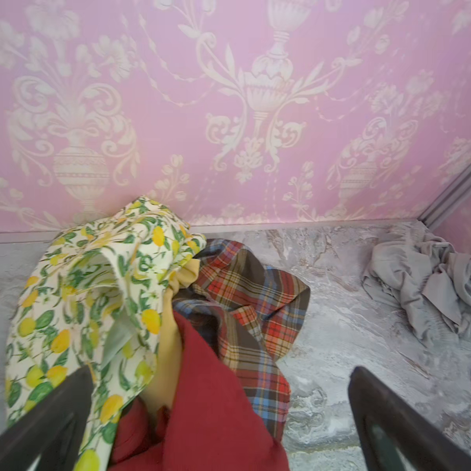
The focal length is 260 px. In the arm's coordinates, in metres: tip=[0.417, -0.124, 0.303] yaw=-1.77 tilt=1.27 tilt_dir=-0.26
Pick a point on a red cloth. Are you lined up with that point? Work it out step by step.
Red cloth: at (205, 408)
Where the gripper would land if it went straight down: (177, 453)
Offset right in the picture: about 0.019 m
Offset up in the picture: about 0.026 m
Picture right, in the arm's axes = (cos(yaw), sin(yaw)) = (cos(-1.77), sin(-1.77)) = (-0.198, -0.980)
Picture up, in the arm's axes = (-sin(yaw), cos(yaw)) = (0.980, -0.198)
Move = offset right * picture right + offset up * picture up = 0.019 * (-0.198, -0.980) + 0.026 * (0.980, -0.198) = (0.022, -0.024) m
Goal = tip + move = (0.417, -0.124) + (0.022, -0.024) = (0.439, -0.148) m
Distance to move = sqrt(0.022^2 + (-0.024)^2) = 0.033 m
Lined up (within 0.02 m)? 0.033 >= 0.02, so no
